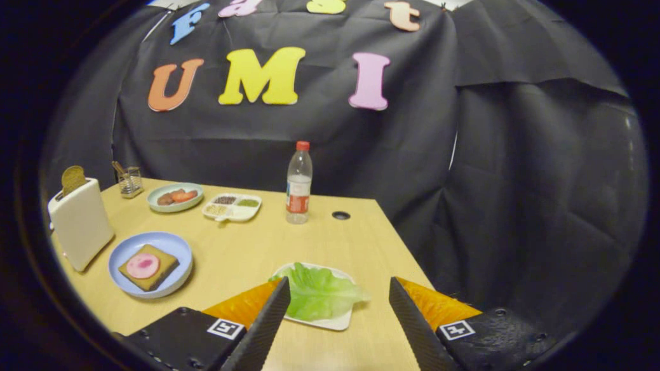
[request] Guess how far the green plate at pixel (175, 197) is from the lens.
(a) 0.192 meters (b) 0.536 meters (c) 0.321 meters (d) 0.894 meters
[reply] b
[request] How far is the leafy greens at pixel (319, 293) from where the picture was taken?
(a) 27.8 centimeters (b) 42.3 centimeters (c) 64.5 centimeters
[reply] a
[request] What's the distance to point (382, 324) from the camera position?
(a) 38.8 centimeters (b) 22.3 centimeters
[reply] b
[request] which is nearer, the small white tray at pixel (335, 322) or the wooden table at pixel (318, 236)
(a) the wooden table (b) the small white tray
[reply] b
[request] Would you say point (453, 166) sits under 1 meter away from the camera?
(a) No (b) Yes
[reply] b
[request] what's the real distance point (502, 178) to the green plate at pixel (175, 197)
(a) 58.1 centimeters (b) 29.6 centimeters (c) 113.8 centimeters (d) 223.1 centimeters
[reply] c
